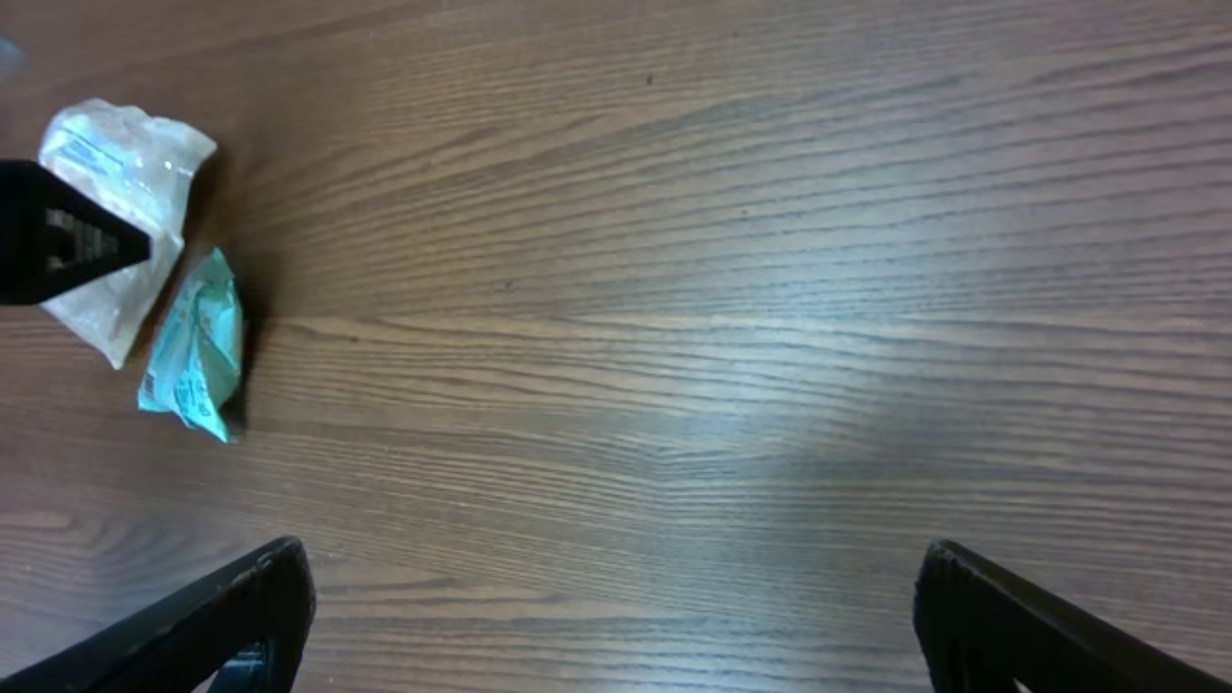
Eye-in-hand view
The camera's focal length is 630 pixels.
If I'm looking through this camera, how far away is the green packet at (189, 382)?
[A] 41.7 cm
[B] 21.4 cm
[A] 41.7 cm
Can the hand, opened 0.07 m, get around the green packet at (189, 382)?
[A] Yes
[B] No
[A] Yes
